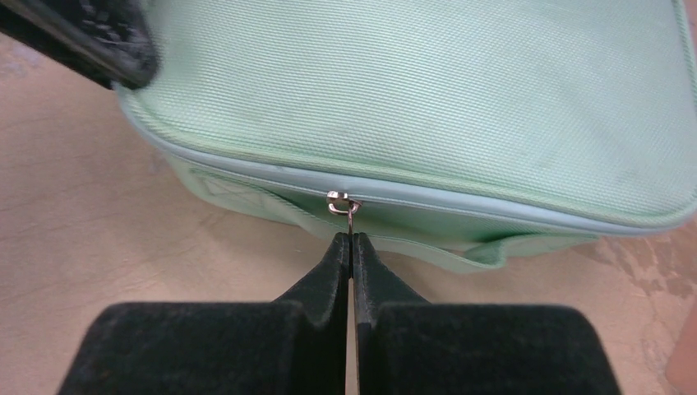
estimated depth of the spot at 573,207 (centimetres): 13
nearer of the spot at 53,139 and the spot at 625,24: spot at 625,24
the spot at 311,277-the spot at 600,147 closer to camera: spot at 311,277
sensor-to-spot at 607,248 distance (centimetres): 24
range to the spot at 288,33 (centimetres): 14
